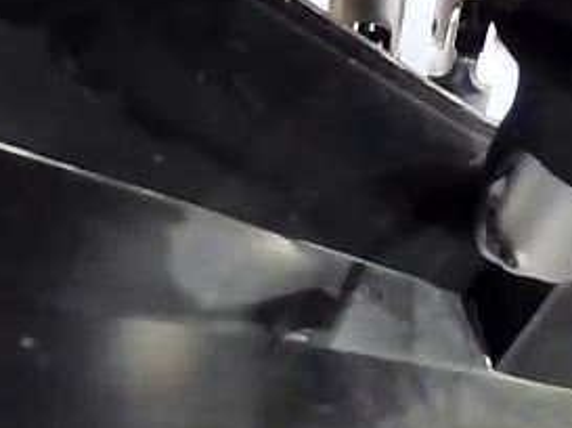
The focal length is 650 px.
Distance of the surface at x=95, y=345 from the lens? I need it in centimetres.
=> 9.3 centimeters
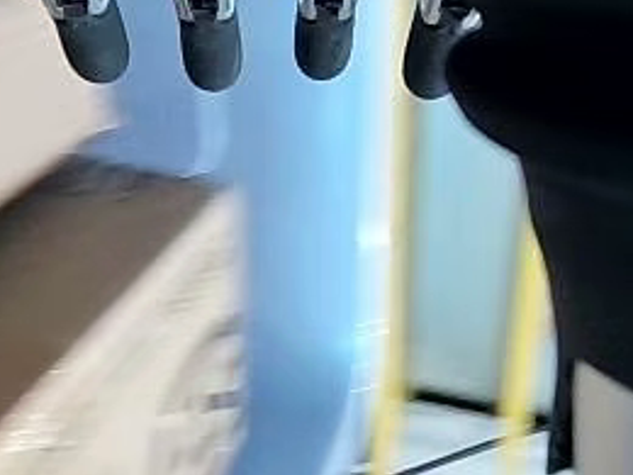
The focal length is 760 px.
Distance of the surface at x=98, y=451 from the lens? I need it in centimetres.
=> 21.5 centimeters
